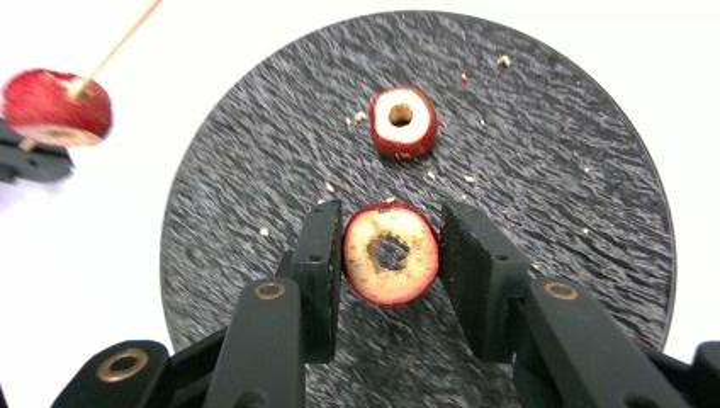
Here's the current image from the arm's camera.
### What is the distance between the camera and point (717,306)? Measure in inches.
Around 5.7 inches

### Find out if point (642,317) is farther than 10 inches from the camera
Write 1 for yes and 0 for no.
0

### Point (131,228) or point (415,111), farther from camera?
Point (131,228)

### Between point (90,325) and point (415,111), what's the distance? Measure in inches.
Around 7.7 inches

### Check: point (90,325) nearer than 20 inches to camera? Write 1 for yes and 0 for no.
1

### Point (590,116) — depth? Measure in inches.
Around 5.9 inches

